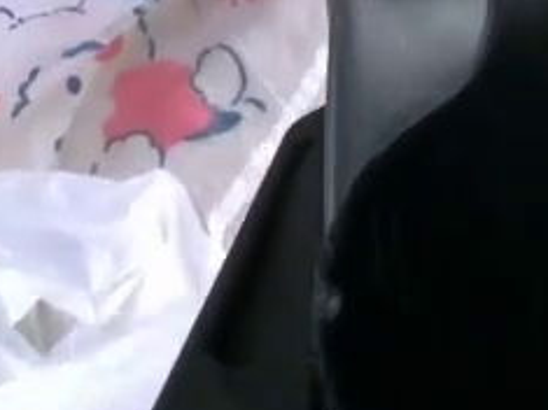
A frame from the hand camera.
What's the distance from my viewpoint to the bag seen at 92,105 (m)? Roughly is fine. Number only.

0.31

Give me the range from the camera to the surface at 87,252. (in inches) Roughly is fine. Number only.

11

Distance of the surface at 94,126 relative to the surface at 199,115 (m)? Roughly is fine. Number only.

0.04

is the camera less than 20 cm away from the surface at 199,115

no

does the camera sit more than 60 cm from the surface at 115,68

no

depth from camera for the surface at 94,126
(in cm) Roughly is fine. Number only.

31

